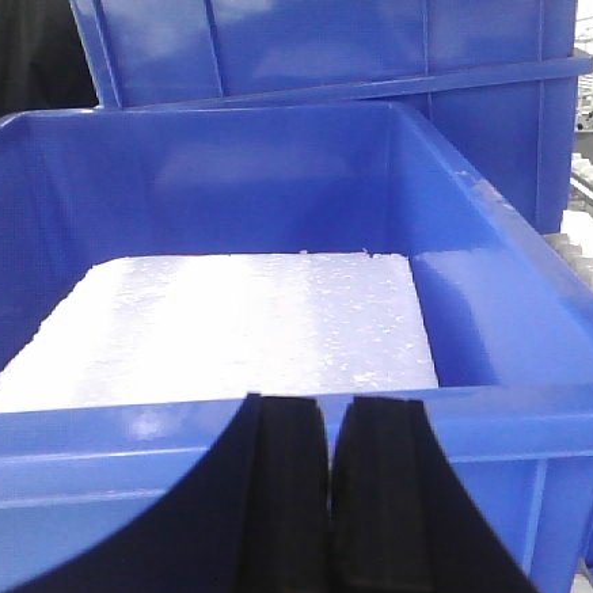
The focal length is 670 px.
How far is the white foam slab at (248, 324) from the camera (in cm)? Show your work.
Real span ≈ 24.7 cm
Edge pixels: (34, 336), (420, 315)
Span in the image = √((420 - 34)² + (336 - 315)²) = 387 px
Distance from the camera = focal length × real span / span in the image = 670 × 24.7 / 387 = 42.8 cm
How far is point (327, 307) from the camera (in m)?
0.442
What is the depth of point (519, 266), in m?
0.275
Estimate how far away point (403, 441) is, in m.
0.105
